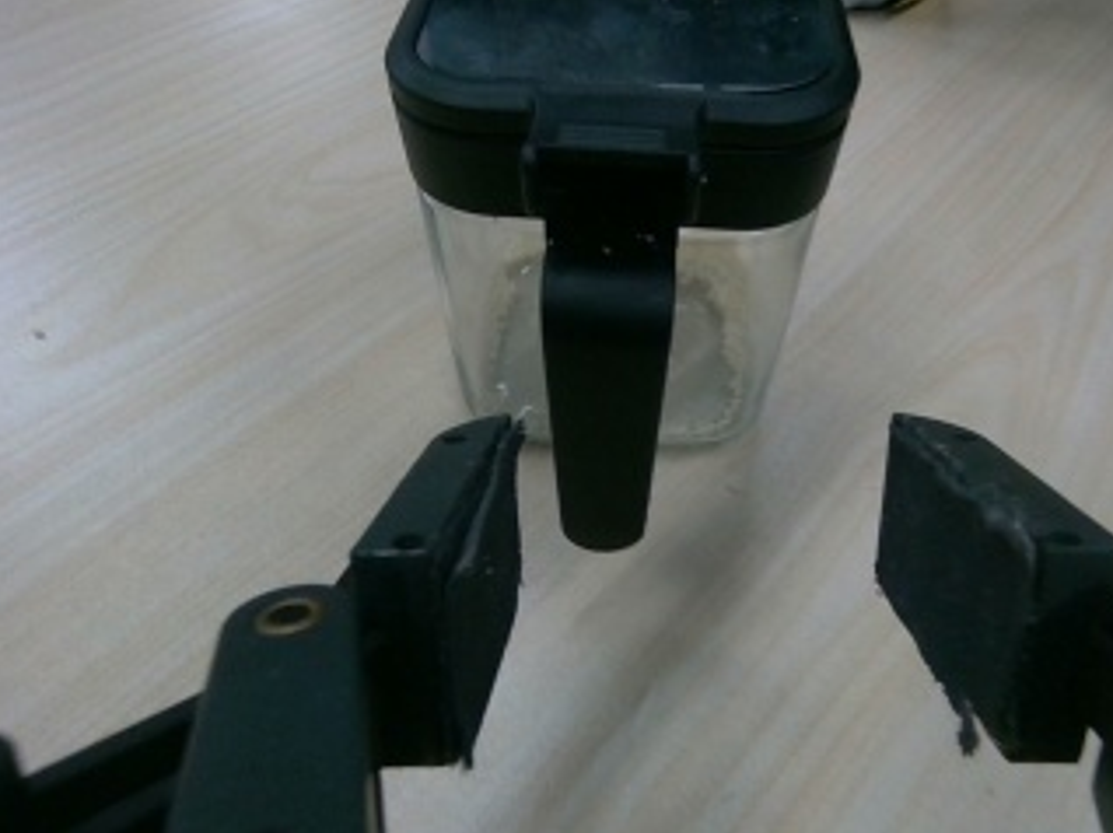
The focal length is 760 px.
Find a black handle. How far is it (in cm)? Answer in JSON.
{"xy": [607, 400], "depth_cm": 9.6}
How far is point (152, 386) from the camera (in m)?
0.183
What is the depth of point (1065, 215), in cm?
24.2
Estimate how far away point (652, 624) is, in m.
0.153
